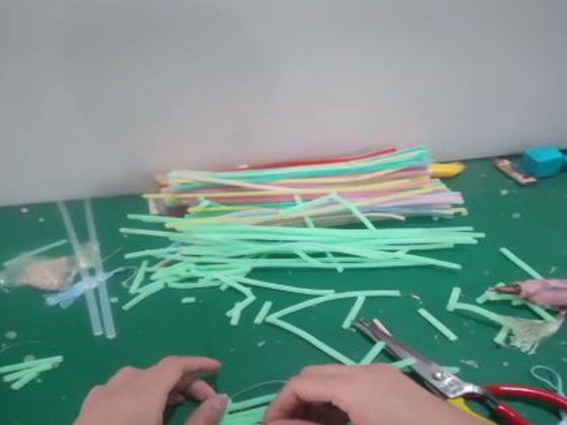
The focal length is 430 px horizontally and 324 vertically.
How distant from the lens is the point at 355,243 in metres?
0.446

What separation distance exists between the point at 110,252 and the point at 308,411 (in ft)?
1.033

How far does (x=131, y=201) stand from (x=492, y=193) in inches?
18.62

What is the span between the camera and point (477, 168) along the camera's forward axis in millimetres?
618

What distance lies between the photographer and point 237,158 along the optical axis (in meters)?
1.153

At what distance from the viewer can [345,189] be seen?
1.579 feet

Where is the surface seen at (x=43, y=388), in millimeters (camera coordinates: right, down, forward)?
(-184, 179, 321)

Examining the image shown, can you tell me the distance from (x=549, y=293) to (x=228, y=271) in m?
0.291

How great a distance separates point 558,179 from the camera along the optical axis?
1.903 feet

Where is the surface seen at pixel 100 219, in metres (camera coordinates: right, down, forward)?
(-0.225, 0.012, 0.534)

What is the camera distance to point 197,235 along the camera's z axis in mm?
433

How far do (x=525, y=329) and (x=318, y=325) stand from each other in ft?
0.563

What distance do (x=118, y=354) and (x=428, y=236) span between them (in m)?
0.332

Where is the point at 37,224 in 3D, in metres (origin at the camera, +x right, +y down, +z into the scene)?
(-0.298, 0.020, 0.527)

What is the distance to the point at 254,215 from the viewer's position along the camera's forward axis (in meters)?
0.456

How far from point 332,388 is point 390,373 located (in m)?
0.035

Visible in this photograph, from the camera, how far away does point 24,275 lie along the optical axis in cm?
42.4

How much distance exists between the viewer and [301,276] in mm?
418
